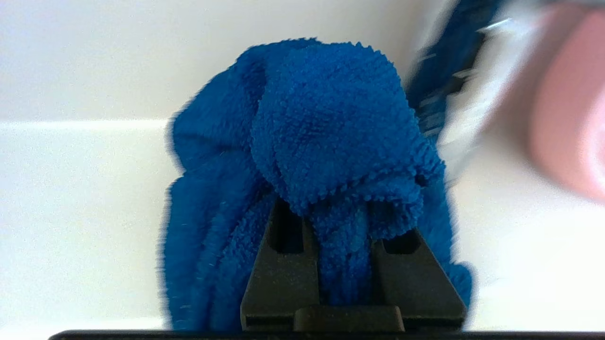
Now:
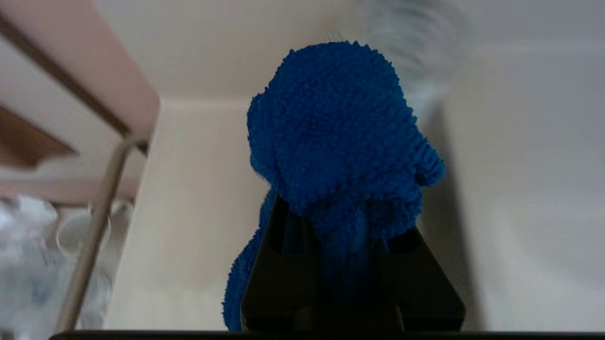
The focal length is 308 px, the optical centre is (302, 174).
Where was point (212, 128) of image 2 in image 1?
out of view
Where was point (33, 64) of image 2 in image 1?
out of view
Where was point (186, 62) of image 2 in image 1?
out of view
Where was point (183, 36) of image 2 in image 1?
out of view
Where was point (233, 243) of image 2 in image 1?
out of view
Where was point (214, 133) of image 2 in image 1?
out of view
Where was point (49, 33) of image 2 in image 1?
out of view
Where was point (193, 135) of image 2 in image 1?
out of view
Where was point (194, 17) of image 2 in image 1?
out of view
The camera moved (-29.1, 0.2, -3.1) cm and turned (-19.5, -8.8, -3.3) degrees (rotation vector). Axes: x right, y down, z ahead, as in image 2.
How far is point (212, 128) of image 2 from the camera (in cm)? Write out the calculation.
In image 1: out of view, so can't triangulate
Estimated depth ≈ 27.8 cm
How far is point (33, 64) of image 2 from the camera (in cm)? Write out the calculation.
In image 1: out of view, so can't triangulate
Estimated depth ≈ 26.3 cm
